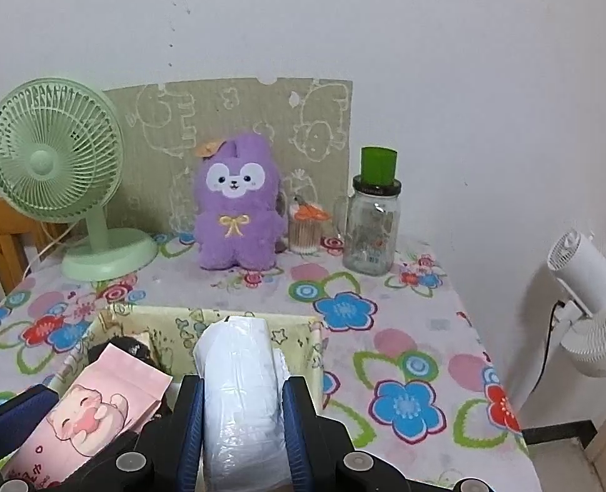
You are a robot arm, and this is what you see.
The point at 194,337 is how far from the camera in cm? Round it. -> 32
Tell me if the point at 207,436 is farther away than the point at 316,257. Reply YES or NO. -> NO
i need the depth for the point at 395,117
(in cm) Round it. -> 63
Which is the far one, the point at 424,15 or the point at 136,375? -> point at 424,15
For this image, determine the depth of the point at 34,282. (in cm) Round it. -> 53
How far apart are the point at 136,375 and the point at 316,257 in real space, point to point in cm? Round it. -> 51
